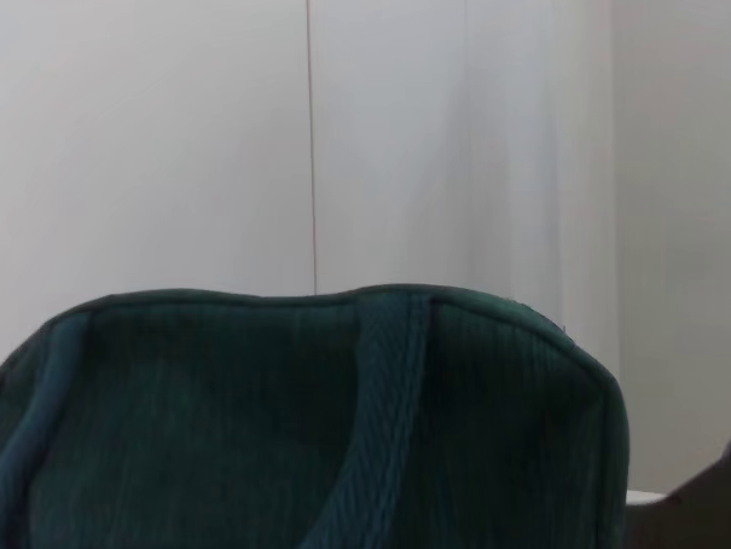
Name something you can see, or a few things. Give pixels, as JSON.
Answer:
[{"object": "blue bag", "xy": [318, 432]}]

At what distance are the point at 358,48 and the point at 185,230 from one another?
321mm

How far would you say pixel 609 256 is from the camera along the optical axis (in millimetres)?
1571

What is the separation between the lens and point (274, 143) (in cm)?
66.5

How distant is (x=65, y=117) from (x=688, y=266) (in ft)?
4.502

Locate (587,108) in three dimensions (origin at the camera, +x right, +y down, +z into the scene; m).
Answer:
(0.437, -0.328, 1.466)

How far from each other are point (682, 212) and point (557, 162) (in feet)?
1.353

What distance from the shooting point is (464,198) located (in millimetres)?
987

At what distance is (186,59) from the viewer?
579 millimetres

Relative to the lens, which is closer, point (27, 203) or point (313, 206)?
point (27, 203)

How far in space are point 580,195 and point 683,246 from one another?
30.4 cm

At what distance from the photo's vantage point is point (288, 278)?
674 millimetres

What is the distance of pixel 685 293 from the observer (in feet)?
5.089

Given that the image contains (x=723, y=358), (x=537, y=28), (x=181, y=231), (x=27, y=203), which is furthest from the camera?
(x=723, y=358)

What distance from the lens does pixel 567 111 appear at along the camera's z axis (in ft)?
4.471

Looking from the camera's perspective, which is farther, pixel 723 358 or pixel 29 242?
pixel 723 358

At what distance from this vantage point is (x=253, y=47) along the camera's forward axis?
0.643 metres

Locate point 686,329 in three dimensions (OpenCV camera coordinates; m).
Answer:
(0.667, 0.114, 1.548)
